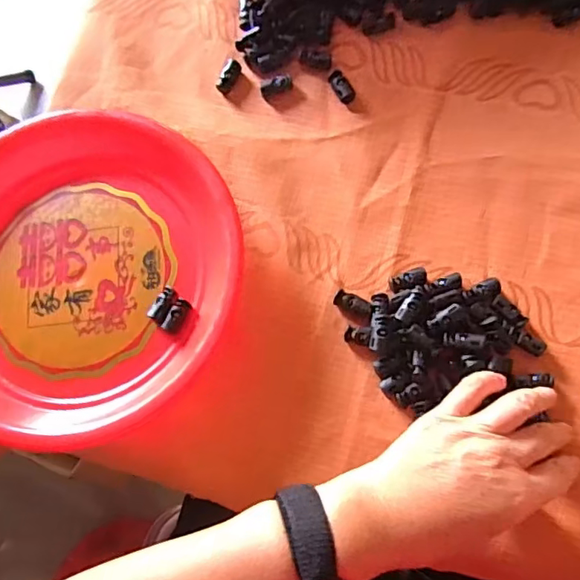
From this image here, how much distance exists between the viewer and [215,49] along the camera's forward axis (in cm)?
50.6

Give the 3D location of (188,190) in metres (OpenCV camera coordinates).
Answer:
(-0.078, -0.074, 0.430)

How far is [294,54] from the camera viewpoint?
1.614 feet

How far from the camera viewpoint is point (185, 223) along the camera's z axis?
43.0 cm

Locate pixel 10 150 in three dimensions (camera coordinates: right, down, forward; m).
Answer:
(-0.219, -0.107, 0.441)

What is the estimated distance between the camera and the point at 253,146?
468 millimetres

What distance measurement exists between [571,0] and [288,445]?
42.2 cm

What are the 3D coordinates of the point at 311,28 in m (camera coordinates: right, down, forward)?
(0.017, -0.217, 0.496)

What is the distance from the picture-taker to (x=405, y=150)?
0.455 m

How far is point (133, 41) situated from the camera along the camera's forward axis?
1.697ft

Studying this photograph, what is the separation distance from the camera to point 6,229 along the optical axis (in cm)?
44.6

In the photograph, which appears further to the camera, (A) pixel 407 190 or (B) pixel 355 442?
(A) pixel 407 190

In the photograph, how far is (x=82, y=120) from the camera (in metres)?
0.440

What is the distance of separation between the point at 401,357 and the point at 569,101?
249 millimetres

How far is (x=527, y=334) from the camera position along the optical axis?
389 millimetres

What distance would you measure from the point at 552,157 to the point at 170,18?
349mm

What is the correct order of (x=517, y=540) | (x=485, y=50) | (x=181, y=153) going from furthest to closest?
(x=485, y=50) → (x=181, y=153) → (x=517, y=540)

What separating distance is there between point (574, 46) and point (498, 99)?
7.8 centimetres

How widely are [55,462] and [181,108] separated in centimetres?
52.0

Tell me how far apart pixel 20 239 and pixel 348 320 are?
0.888ft

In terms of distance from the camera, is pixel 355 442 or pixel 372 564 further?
pixel 355 442

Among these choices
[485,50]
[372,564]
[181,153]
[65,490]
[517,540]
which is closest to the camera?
[372,564]

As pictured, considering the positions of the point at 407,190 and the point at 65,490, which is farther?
the point at 65,490
